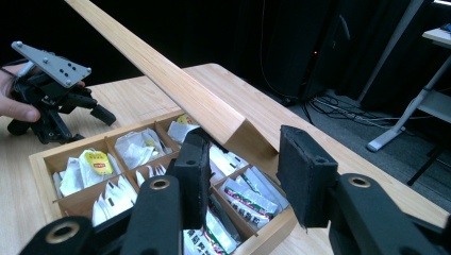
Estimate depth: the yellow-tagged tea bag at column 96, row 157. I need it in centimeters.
Its depth is about 27.7 centimeters.
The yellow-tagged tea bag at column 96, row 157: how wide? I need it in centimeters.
I'd put it at 2.3 centimeters.
